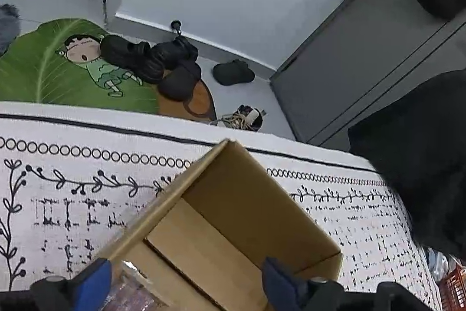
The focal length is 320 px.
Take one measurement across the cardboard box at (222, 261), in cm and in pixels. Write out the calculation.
Real size: about 13.8 cm
Edges: (176, 306), (289, 197)
Apparent size = sqrt((289 - 176)^2 + (306 - 197)^2) = 157 px
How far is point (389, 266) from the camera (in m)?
0.47
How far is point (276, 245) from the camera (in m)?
0.30
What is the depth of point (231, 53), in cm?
142.4
